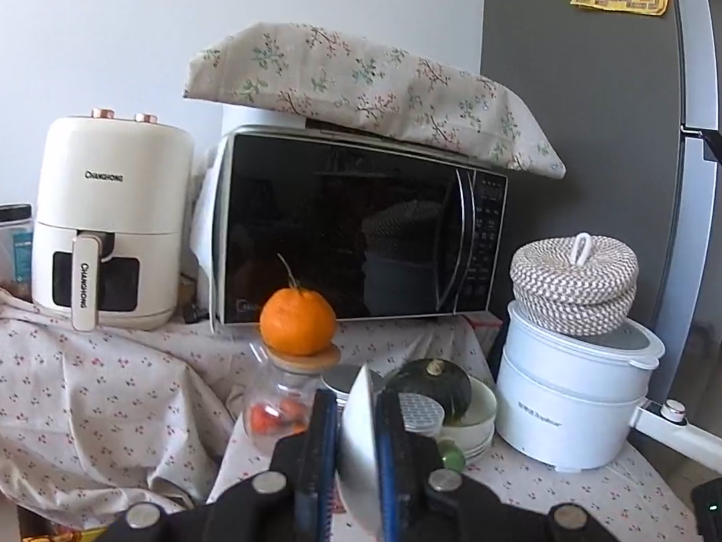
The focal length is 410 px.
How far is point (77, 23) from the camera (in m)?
0.521
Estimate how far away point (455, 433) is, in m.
0.418
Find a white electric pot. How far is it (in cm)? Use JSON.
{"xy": [571, 397], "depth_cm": 42.3}
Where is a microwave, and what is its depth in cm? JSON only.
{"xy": [389, 228], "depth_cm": 56.9}
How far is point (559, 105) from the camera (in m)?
0.689
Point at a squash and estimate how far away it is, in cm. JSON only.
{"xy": [437, 379], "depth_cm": 46.7}
